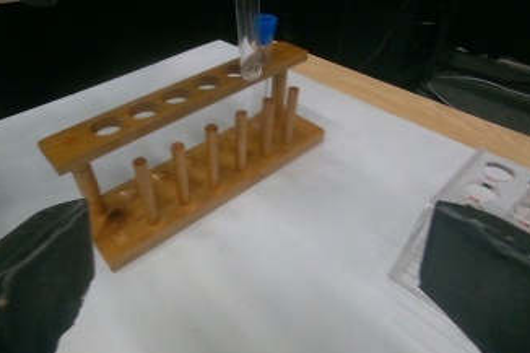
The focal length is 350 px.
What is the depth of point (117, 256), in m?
0.26
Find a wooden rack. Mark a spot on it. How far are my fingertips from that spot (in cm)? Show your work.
Where the fingertips would meet: pixel (248, 215), depth ≈ 11.2 cm
Wooden rack: pixel (239, 166), depth ≈ 30.8 cm
Ahead = object depth − fingertip depth = 30.8 − 11.2 = 19.6 cm
Right of the fingertips ≈ 0.8 cm
Down from the fingertips ≈ -3.1 cm
Straight-line distance = √(ahead² + right² + down²) = √(19.6² + 0.8² + (-3.1)²) = 19.9 cm
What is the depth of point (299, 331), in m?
0.22
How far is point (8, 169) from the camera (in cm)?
35.4
